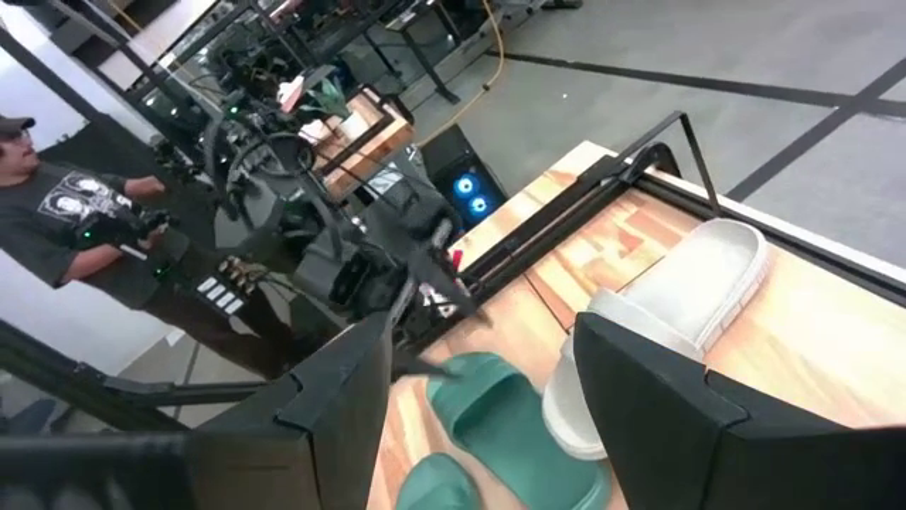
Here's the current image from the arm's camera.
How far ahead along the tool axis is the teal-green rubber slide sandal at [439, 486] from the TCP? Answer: The teal-green rubber slide sandal at [439, 486]: 245 mm.
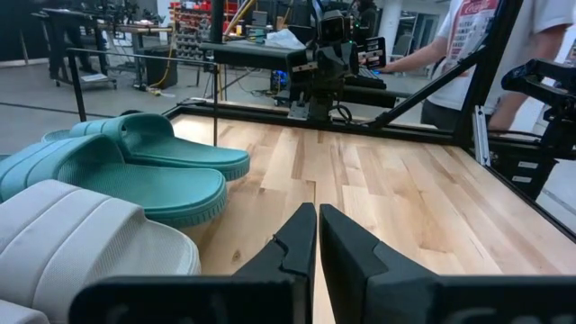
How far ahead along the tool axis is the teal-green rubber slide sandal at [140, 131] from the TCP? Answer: The teal-green rubber slide sandal at [140, 131]: 289 mm.
